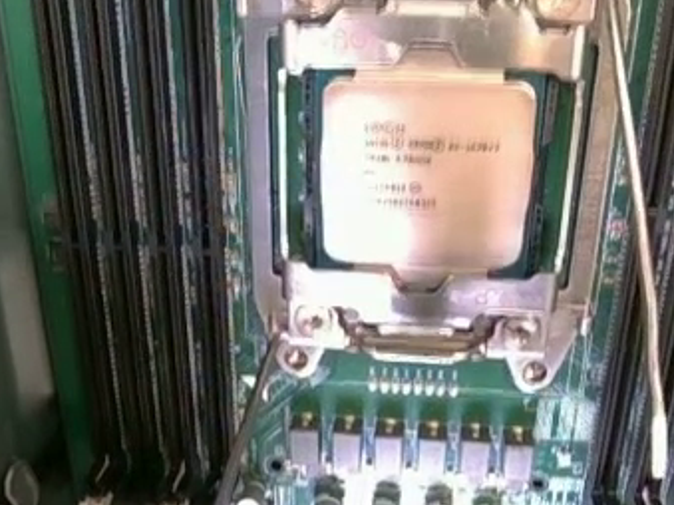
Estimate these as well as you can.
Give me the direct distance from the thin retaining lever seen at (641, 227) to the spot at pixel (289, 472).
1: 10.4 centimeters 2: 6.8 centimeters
1
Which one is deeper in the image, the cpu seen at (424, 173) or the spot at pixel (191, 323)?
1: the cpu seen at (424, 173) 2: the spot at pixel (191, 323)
2
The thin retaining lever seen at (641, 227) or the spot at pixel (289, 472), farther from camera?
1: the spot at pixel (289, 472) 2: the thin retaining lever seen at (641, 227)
1
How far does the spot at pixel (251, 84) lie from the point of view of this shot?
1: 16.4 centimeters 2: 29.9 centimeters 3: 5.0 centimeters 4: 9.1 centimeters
1
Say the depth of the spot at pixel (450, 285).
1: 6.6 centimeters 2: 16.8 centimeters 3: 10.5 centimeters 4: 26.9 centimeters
2
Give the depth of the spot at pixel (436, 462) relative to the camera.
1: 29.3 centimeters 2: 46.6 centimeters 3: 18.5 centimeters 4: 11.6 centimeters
3
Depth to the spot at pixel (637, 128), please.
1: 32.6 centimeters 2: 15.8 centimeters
2
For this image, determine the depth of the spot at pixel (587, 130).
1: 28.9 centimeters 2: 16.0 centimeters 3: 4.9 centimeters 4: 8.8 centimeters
2
